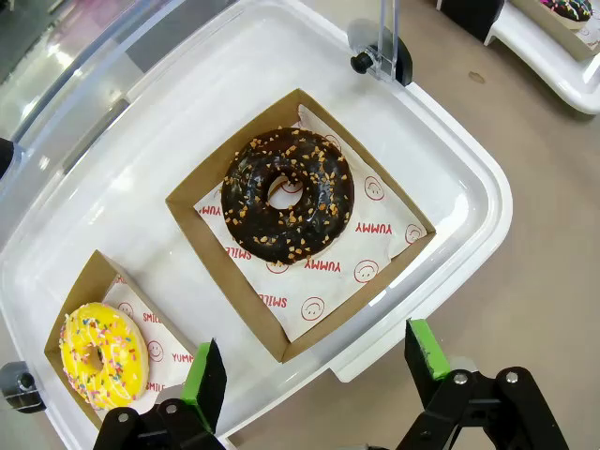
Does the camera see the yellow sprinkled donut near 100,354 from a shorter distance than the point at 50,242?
yes
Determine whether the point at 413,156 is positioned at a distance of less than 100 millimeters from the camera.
no
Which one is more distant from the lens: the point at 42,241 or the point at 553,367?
the point at 42,241
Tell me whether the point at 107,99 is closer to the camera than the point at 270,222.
no
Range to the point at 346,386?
approximately 229 millimeters
